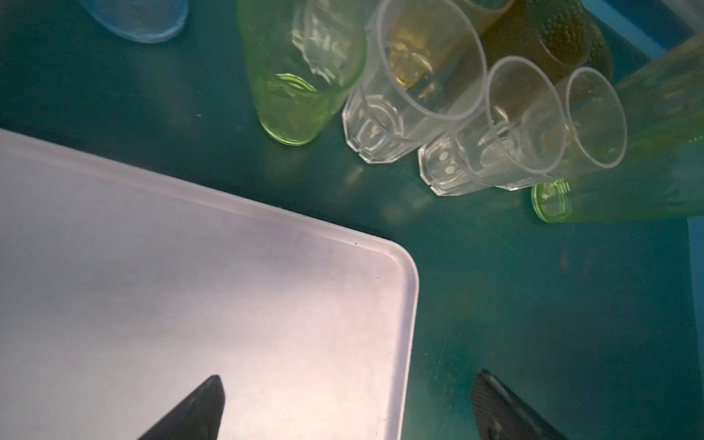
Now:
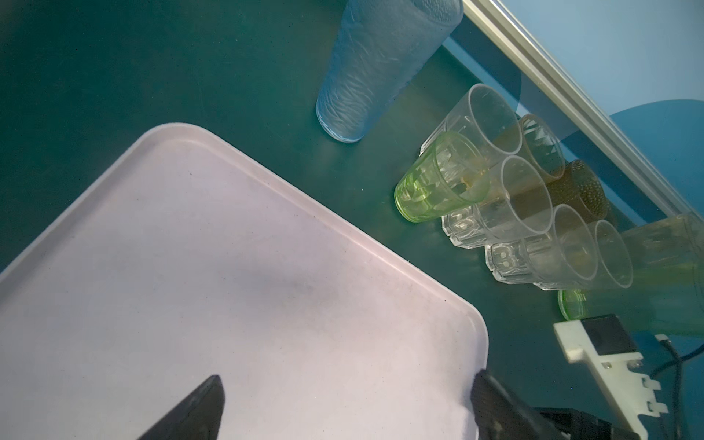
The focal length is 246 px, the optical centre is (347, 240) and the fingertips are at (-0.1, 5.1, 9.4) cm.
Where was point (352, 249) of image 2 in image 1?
[193, 212]
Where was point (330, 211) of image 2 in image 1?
[133, 167]
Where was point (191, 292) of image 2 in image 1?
out of view
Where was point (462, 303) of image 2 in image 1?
[378, 242]
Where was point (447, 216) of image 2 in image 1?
[350, 123]
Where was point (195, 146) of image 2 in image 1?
out of view
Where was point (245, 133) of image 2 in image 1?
out of view
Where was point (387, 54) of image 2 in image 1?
out of view
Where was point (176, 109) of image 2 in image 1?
out of view
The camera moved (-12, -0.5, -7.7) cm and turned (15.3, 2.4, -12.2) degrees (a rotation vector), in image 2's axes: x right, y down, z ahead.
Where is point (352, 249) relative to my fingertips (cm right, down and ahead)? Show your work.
In image 1: (193, 212)
Lens distortion: small
With the camera's turn undone = (193, 212) rotated by (-15.3, -2.4, 12.2) degrees = (183, 244)
Parallax in x = 183 - 352 = -169 px
Pixels from centre = 183 - 347 = -164 px
Depth = (focal length * move right - pixels from centre * move ahead) / parallax = (246 * (-12) - (-164) * (-7.7)) / (-169) = (-2952 - 1262.8) / (-169) = -4214.8 / (-169) = 24.9 cm
Right of the camera = (x - centre x) * depth / focal length = (352 - 347) * 24.9 / 246 = 0.5 cm
Down from the camera = (y - centre y) * depth / focal length = (249 - 240) * 24.9 / 246 = 0.9 cm
Offset = (right, down, depth) - fingertips = (0.5, 0.9, 24.9) - (-0.1, 5.1, 9.4) = (0.6, -4.2, 15.5) cm
Between the fingers? no
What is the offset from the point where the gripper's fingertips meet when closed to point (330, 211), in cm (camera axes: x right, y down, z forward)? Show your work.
In image 1: (133, 167)
Lens distortion: small
With the camera's turn undone = (133, 167) rotated by (-15.3, -2.4, 12.2) degrees = (142, 190)
Parallax in x = 142 - 330 = -188 px
Pixels from centre = 142 - 347 = -205 px
Depth = (focal length * move right - pixels from centre * move ahead) / parallax = (246 * (-12) - (-205) * (-7.7)) / (-188) = (-2952 - 1578.5) / (-188) = -4530.5 / (-188) = 24.1 cm
Right of the camera = (x - centre x) * depth / focal length = (330 - 347) * 24.1 / 246 = -1.7 cm
Down from the camera = (y - centre y) * depth / focal length = (211 - 240) * 24.1 / 246 = -2.8 cm
Offset = (right, down, depth) - fingertips = (-1.7, -2.8, 24.1) - (-0.1, 5.1, 9.4) = (-1.6, -7.9, 14.7) cm
Between the fingers? no
